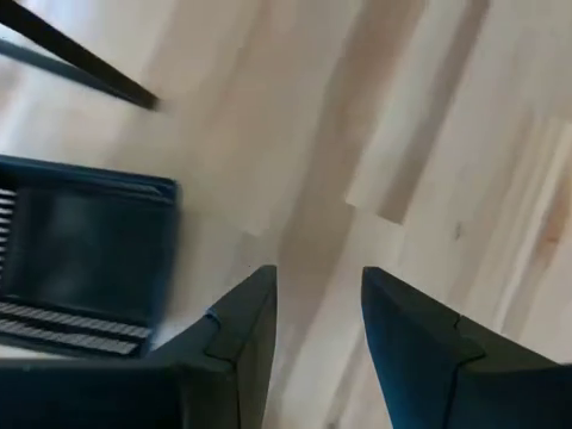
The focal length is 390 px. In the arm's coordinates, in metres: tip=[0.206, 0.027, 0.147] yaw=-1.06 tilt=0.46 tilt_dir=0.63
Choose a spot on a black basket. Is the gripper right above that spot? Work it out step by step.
Black basket: pixel (51, 252)
Where the gripper would land: (320, 269)
Gap right in the picture ≈ -0.200 m
Gap up in the picture ≈ 0.013 m
Picture right, in the arm's axes = (cos(yaw), sin(yaw)) = (cos(-1.06), sin(-1.06)) = (0.489, -0.872)
Picture up, in the arm's axes = (-sin(yaw), cos(yaw)) = (0.872, 0.489)
Move = gap right * picture right + gap up * picture up = -0.200 * (0.489, -0.872) + 0.013 * (0.872, 0.489) = (-0.086, 0.181) m
Goal = tip + move = (0.206, 0.027) + (-0.086, 0.181) = (0.120, 0.208) m
Length of the move = sqrt((-0.086)^2 + 0.181^2) = 0.200 m
Lined up (within 0.02 m)? 0.200 >= 0.02, so no
